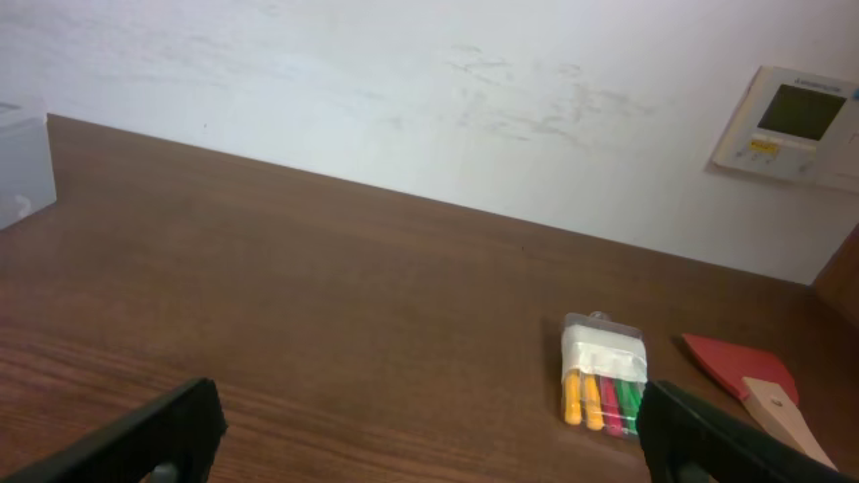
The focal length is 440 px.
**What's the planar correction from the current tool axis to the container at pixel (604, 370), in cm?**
right by 13.6 cm / down by 15.9 cm

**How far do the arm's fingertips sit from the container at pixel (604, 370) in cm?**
28.3 cm

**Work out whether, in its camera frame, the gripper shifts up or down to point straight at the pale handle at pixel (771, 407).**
down

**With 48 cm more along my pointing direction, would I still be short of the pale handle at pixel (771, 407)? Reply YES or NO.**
NO

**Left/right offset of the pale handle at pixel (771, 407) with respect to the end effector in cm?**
right by 28.7 cm

